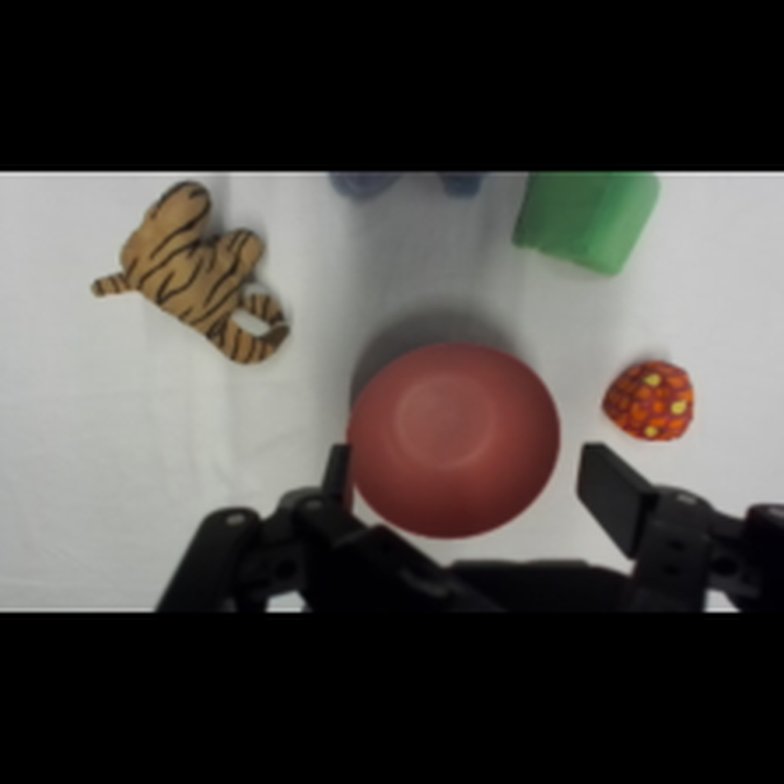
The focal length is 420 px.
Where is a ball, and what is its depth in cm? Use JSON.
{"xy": [649, 400], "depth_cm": 34.9}
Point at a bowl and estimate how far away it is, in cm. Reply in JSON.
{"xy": [453, 439], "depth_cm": 40.5}
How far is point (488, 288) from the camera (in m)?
0.37
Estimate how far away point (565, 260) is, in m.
0.36
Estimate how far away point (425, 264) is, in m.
0.36
